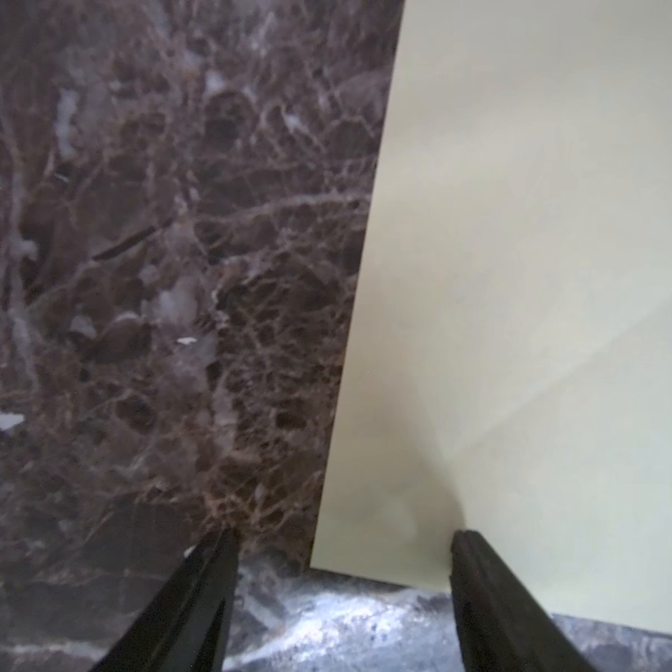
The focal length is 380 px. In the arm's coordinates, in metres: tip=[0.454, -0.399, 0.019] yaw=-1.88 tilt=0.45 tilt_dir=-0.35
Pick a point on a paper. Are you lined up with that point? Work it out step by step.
Paper: pixel (612, 393)
Spot straight below the gripper: (341, 542)
Gap right in the image ≈ 0.070 m
Gap up in the image ≈ 0.036 m
Image right, in the arm's axes = (cos(yaw), sin(yaw)) = (cos(-1.88), sin(-1.88)) = (-0.304, -0.953)
Image up, in the arm's axes = (-sin(yaw), cos(yaw)) = (0.953, -0.304)
Move = gap right × image right + gap up × image up = 0.070 × (-0.304, -0.953) + 0.036 × (0.953, -0.304) = (0.013, -0.078) m
New position = tip + move = (0.454, -0.399) + (0.013, -0.078) = (0.467, -0.477) m
Distance to move = √(0.013² + (-0.078)²) = 0.079 m
Lined up (within 0.02 m)? 0.079 ≥ 0.02, so no
